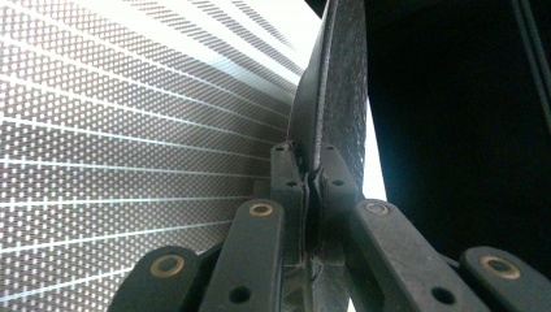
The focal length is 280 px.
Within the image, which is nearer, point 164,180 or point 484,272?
point 484,272

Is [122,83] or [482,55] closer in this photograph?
[122,83]

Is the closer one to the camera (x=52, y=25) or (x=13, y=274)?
(x=13, y=274)

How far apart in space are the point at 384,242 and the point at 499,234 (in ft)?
3.622

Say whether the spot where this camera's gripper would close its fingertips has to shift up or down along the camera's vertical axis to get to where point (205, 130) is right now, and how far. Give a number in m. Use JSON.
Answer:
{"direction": "up", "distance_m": 0.021}

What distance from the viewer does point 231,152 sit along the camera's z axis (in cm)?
16.2

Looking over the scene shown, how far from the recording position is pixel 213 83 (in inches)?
6.37

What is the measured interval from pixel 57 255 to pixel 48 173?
0.085ft

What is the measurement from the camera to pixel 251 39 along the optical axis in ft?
0.672

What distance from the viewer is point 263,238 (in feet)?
0.204

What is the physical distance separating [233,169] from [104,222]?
73 millimetres

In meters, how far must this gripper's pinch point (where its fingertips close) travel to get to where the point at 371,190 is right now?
0.293

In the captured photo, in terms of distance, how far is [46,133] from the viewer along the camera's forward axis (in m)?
0.091

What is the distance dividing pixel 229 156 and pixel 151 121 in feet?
0.159

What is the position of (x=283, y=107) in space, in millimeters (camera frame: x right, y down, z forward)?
(6, -39, 224)

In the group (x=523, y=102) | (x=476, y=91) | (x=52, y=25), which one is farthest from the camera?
(x=476, y=91)

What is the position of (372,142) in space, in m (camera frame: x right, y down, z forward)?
(0.147, -0.022, 0.429)

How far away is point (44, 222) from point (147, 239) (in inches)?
1.38

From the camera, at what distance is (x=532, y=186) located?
2.841ft

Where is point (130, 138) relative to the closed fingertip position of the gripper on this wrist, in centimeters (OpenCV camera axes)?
(-6.9, -1.5, 0.1)

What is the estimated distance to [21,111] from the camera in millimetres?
87

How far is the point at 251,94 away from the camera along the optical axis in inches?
7.47

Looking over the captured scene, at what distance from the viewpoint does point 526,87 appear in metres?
0.915

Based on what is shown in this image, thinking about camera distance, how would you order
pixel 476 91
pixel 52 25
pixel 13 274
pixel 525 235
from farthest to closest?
1. pixel 476 91
2. pixel 525 235
3. pixel 52 25
4. pixel 13 274

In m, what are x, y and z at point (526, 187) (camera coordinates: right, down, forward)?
(0.782, 0.097, 0.872)

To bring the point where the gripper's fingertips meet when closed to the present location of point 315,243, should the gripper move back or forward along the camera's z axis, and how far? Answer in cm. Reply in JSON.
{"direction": "back", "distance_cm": 2.5}

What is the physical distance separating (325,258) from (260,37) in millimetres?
182
